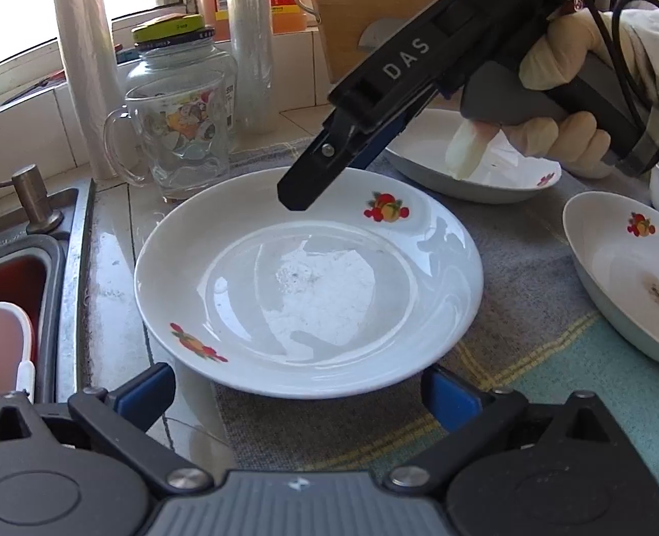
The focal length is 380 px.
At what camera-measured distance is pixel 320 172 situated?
0.523ft

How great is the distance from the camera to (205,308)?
0.179 meters

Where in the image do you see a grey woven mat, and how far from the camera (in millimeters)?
[526, 291], 204 millimeters

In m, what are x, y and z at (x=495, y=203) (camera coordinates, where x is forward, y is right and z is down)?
(0.263, 0.125, -0.049)

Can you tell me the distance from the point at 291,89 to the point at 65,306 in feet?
1.256

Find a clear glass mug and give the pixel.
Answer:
[175, 137]

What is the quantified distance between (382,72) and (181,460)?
12.6 centimetres

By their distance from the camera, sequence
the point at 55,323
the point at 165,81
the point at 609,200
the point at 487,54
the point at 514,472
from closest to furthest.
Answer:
1. the point at 514,472
2. the point at 487,54
3. the point at 55,323
4. the point at 609,200
5. the point at 165,81

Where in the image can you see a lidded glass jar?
[180,61]

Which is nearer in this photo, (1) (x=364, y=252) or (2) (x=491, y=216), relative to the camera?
(1) (x=364, y=252)

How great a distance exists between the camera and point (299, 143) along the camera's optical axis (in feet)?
1.189

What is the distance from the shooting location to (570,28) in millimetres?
121

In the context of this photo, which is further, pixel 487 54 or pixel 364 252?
pixel 364 252

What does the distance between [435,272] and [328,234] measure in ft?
0.229

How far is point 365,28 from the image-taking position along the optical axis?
0.371 meters

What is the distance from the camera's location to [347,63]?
14.80 inches

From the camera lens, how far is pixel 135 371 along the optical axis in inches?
6.52

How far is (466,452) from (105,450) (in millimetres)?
78

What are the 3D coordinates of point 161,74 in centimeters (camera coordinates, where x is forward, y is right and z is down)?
(28.3, -14.6, -17.4)

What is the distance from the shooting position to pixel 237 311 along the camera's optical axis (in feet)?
0.594
